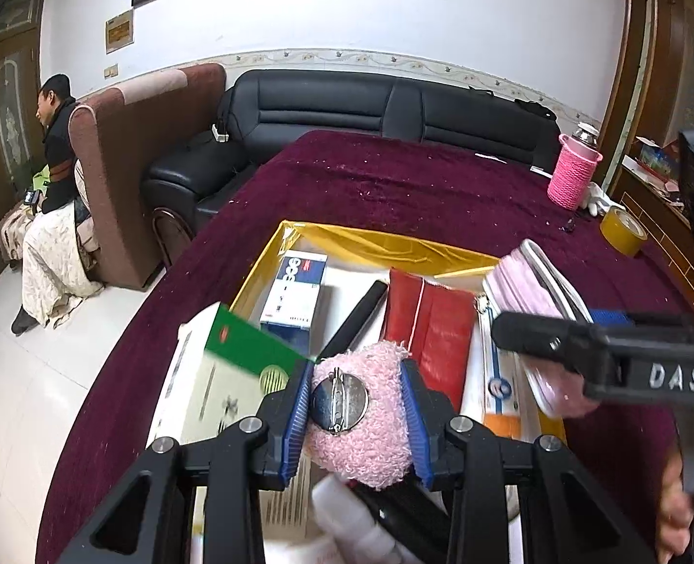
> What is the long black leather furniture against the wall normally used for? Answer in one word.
Sitting
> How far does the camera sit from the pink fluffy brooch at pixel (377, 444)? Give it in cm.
9.6 cm
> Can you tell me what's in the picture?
A black gripper holds a fluffy pink item with a metal pin back over a box of assorted items on a dark purple cloth, with a black sofa behind and a person seated at the left.
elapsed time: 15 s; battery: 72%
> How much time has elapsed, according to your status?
15 seconds
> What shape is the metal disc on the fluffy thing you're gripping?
Round, like a coin
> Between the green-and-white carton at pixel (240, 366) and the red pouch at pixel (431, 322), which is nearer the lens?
the green-and-white carton
